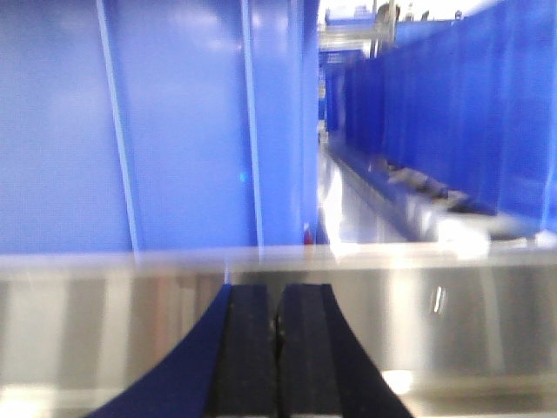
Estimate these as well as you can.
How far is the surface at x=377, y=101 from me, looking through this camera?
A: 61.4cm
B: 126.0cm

A

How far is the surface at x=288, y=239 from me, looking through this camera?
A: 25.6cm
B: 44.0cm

A

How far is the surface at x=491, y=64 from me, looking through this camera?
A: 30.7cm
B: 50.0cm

A

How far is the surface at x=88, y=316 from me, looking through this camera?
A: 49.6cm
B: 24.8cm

B

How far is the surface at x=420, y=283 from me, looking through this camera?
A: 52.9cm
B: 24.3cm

B

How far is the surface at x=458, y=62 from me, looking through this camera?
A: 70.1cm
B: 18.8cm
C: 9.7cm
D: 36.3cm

D

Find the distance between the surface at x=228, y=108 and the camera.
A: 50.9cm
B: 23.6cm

B

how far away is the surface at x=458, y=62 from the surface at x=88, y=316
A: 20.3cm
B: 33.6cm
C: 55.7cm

B

